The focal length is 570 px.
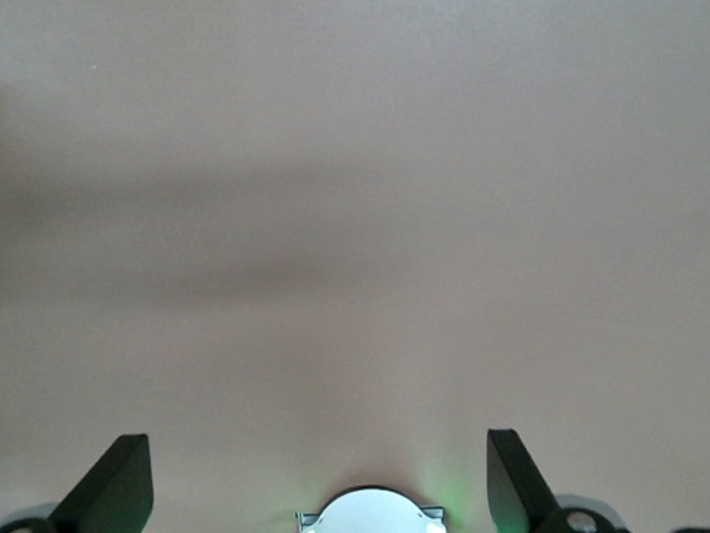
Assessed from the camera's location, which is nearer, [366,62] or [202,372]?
[366,62]

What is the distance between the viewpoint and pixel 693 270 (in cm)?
63.6

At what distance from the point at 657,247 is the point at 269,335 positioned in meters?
0.450

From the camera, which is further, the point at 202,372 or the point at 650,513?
the point at 650,513

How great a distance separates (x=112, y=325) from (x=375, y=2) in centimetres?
46.7

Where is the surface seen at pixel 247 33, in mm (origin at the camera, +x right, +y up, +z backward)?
(-108, 235, -561)

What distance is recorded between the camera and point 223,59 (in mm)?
571

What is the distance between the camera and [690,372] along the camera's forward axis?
0.680m

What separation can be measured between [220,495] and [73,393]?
227mm

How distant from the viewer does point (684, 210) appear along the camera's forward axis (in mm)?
613

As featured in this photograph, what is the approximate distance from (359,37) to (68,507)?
0.526 metres

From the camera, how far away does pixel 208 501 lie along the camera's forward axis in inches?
29.90

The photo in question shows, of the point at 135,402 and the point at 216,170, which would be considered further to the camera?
the point at 135,402

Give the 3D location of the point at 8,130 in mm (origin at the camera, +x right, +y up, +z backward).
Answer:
(-371, 145, -600)

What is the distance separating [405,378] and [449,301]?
0.111 metres

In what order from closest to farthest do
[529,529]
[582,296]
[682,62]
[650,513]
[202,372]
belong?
1. [529,529]
2. [682,62]
3. [582,296]
4. [202,372]
5. [650,513]

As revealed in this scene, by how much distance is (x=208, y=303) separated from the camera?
0.663m

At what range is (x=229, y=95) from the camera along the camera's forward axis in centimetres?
58.2

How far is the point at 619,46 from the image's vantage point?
1.829ft

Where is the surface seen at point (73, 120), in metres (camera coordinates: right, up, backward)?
(-0.298, 0.155, -0.595)

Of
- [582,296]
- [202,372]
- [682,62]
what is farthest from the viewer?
[202,372]

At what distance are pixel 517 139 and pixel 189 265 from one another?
38.5cm

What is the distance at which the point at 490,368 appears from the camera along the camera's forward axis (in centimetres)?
68.4
